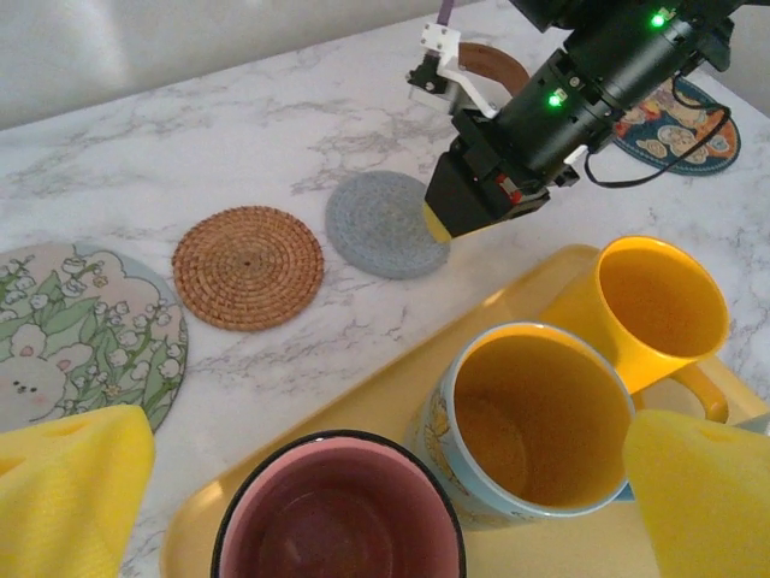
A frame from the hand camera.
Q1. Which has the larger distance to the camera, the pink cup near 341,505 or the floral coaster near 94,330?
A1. The floral coaster

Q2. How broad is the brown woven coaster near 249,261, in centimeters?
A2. Approx. 10.6 centimeters

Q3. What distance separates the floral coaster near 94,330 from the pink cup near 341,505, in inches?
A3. Approx. 7.7 inches

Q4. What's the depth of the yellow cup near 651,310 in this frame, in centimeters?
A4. Approx. 30.6 centimeters

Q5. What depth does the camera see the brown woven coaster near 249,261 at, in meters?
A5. Approx. 0.347 meters

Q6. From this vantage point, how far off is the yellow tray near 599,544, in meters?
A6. Approx. 0.283 meters

